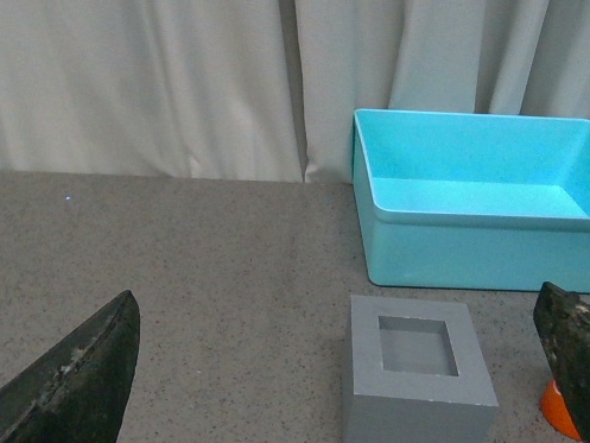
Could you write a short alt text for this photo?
A robot gripper's view of a tabletop with a bin, a block with a recess in its top and a partly hidden orange object, in front of a pale curtain.

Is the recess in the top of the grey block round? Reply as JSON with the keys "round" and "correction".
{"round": false, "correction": "The recess in the top of the grey block is square, not round."}

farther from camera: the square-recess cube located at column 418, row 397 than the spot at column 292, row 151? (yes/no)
No

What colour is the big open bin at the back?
The bin is light blue, close to turquoise.

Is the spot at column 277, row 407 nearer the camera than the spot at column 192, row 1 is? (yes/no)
Yes

